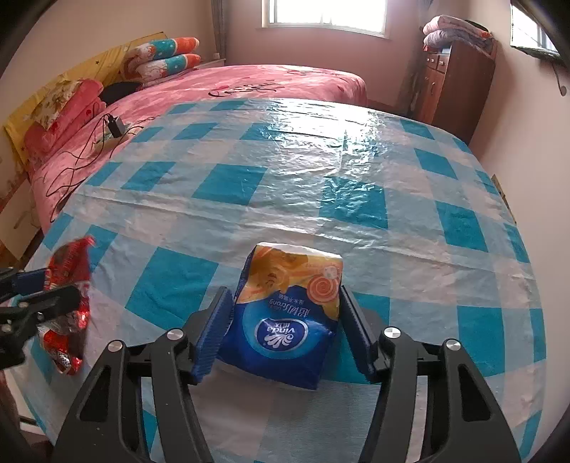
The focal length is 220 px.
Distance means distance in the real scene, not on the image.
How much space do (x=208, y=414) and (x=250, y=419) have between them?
2.3 centimetres

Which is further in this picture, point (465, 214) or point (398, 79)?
point (398, 79)

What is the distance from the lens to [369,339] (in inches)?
2.89

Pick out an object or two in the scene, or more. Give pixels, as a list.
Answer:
- red packet (68, 264)
- wooden cabinet (452, 78)

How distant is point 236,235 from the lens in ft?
0.52

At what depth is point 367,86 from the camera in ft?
6.09

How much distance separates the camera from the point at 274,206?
0.18 meters

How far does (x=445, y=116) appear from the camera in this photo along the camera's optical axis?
3.111 feet

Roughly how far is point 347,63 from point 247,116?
7.582 ft

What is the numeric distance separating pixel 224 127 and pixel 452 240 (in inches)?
12.23

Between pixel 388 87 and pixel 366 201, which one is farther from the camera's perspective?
pixel 388 87

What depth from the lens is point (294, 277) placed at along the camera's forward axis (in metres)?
0.11

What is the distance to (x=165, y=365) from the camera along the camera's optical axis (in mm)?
55

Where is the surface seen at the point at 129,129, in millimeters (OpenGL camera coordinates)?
(-526, 355, -530)

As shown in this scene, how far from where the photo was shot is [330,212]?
171 millimetres

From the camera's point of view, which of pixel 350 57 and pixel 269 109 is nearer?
pixel 269 109

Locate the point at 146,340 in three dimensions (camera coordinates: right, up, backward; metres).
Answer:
(-0.088, -0.066, -0.106)

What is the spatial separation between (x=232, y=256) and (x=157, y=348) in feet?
0.29
